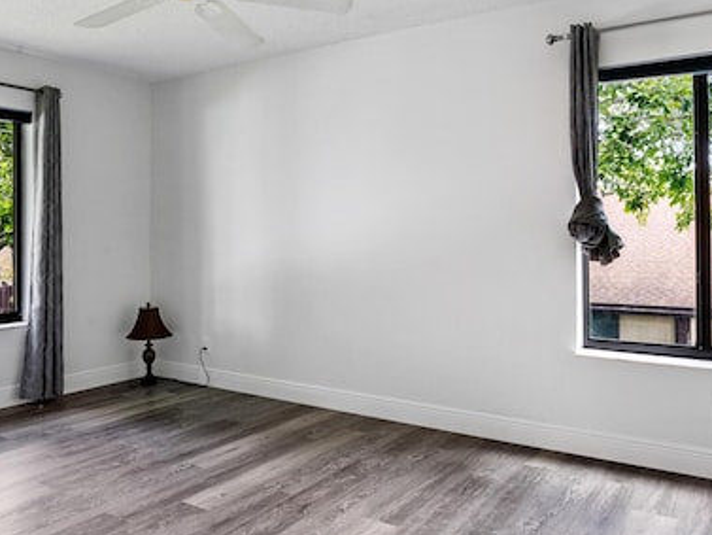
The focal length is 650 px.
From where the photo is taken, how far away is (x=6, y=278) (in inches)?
188

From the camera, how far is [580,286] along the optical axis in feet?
11.7

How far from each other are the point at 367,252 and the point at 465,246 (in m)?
0.74

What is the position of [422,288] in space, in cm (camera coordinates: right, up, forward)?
(42, -13, 412)

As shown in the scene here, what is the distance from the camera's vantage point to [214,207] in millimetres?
5175

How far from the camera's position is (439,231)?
13.2 ft

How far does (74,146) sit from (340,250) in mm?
2298

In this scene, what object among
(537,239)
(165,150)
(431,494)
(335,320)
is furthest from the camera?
(165,150)

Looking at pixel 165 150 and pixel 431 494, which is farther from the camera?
pixel 165 150

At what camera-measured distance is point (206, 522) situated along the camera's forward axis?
9.01 ft

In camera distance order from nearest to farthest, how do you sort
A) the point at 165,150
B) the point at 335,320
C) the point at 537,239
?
the point at 537,239 → the point at 335,320 → the point at 165,150

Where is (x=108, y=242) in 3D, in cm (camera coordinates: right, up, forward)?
(-202, 20, 529)

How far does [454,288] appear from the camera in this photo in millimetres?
3980

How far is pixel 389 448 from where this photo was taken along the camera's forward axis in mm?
3678

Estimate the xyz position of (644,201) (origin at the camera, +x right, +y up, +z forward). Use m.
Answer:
(1.55, 0.36, 3.46)

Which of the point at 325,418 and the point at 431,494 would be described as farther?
the point at 325,418

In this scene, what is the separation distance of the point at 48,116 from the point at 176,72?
41.8 inches

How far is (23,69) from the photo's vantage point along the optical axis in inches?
184

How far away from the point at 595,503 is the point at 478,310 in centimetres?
131

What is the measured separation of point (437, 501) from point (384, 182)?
2101mm

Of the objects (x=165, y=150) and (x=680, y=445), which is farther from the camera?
(x=165, y=150)

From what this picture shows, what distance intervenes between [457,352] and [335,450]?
961 millimetres

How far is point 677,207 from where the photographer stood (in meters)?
3.37
